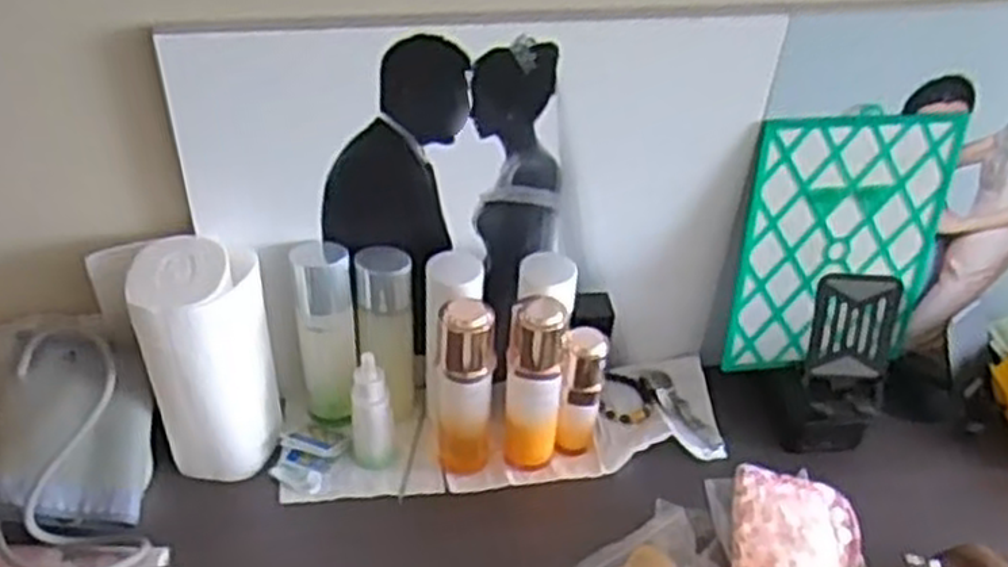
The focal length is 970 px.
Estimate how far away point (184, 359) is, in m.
0.738
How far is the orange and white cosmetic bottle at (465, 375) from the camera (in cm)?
77.8
